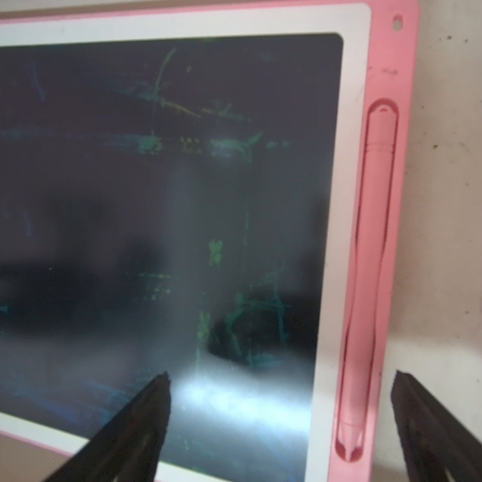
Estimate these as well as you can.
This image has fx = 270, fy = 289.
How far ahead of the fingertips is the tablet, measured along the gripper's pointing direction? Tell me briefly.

Something like 4.9 centimeters.

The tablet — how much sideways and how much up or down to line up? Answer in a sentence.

Correction is 6.3 centimeters to the left and 6.6 centimeters up.

